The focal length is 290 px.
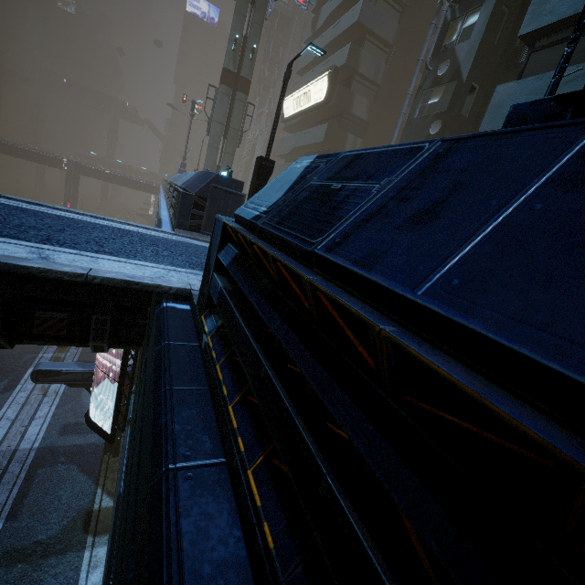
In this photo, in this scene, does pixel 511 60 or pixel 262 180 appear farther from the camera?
pixel 511 60

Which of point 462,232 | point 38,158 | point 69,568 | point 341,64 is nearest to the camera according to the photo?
point 462,232

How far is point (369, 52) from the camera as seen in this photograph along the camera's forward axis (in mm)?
24578

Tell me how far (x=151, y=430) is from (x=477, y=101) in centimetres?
1804

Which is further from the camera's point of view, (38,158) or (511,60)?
(38,158)

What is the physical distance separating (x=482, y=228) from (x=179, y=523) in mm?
1855

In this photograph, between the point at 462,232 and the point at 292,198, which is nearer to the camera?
the point at 462,232

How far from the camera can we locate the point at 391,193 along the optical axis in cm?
143

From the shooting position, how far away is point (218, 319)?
301 cm

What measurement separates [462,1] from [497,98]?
7936 millimetres

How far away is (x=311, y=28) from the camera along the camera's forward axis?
1220 inches

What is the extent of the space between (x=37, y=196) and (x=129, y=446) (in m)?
91.1

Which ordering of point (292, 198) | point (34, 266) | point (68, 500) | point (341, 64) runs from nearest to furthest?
point (292, 198), point (34, 266), point (68, 500), point (341, 64)

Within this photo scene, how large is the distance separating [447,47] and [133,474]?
66.2 ft

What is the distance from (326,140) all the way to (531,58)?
56.4 ft

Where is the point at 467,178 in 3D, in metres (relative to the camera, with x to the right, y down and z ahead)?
(0.70, -0.45, 1.16)

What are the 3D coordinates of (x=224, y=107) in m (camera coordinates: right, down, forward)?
(-5.17, -14.04, 22.19)

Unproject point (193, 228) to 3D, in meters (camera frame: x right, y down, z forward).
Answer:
(-3.26, -2.12, 9.60)

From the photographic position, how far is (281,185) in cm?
271

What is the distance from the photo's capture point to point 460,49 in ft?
44.3

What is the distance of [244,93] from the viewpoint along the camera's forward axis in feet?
73.4

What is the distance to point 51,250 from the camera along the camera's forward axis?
4121mm

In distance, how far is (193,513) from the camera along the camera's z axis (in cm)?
151
